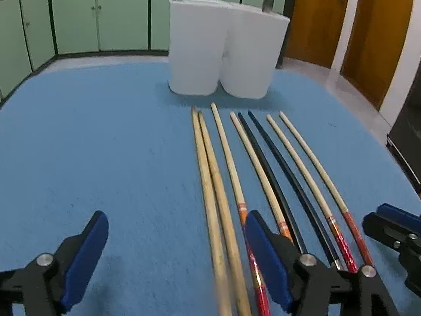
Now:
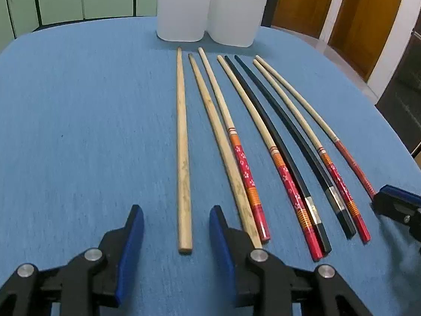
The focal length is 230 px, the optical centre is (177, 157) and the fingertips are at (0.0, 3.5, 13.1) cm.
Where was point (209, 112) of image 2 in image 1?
[220, 186]
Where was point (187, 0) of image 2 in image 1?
[200, 52]
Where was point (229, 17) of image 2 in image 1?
[242, 69]
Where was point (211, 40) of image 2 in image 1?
[225, 92]
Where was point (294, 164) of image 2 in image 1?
[301, 239]
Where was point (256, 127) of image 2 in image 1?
[266, 200]
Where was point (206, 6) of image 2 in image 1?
[219, 57]
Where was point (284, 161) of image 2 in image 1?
[292, 238]
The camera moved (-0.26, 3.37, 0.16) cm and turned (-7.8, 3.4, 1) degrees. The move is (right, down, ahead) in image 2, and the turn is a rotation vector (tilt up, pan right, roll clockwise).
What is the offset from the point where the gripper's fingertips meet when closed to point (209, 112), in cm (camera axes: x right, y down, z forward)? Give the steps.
Match in image 1: (220, 186)
Lens distortion: small
Without the rotation = (220, 186) rotated by (7.8, -3.4, -1) degrees = (206, 154)
Parallax in y = 154 - 112 = 42 px
Pixels from centre = 154 - 157 = -3 px
Depth = (focal length × move down - pixels from centre × move ahead) / parallax = (230 × 3.37 - (-3) × 0.16) / 42 = (775.1 - (-0.48)) / 42 = 775.58 / 42 = 18.5 cm
Right of the camera = (x - centre x) × depth / focal length = (209 - 177) × 18.5 / 230 = 2.6 cm
Down from the camera = (y - centre y) × depth / focal length = (112 - 157) × 18.5 / 230 = -3.6 cm
From the fingertips = (right, down, depth) - fingertips = (2.6, -3.6, 18.5) - (0.0, 3.5, 13.1) = (2.6, -7.1, 5.4) cm
Between the fingers? no
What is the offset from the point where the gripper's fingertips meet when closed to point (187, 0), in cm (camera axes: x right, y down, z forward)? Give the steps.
Match in image 1: (200, 52)
Lens distortion: too large to triangulate
Estimated depth ≈ 23.2 cm
Right of the camera ≈ 1.3 cm
Down from the camera ≈ -19.1 cm
From the fingertips = (right, down, depth) - fingertips = (1.3, -19.1, 23.2) - (0.0, 3.5, 13.1) = (1.3, -22.6, 10.1) cm
Between the fingers? no
